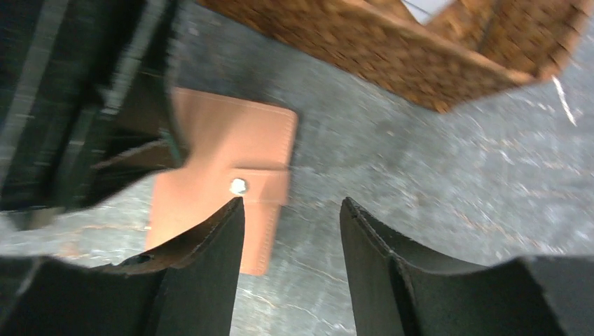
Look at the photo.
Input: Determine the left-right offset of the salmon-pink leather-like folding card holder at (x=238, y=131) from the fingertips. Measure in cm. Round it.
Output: left 3 cm
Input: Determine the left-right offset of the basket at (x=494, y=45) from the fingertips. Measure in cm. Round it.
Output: right 13 cm
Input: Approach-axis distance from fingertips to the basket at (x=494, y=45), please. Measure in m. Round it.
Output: 0.10 m
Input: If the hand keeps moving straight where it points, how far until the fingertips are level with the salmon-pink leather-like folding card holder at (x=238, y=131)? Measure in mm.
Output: 50 mm
